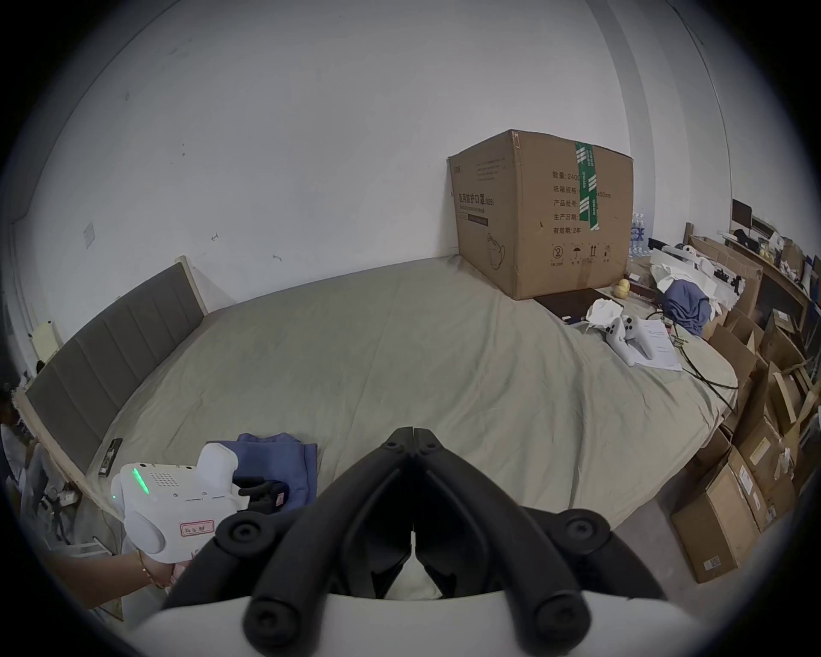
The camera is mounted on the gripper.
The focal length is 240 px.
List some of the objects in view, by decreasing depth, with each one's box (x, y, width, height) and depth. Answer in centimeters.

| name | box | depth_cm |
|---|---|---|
| yellow round object | [613, 279, 17, 20] | 61.7 |
| large cardboard box | [449, 130, 184, 169] | 56.4 |
| crumpled white tissue | [586, 299, 37, 29] | 49.5 |
| blue crumpled cloth | [216, 433, 101, 78] | 32.2 |

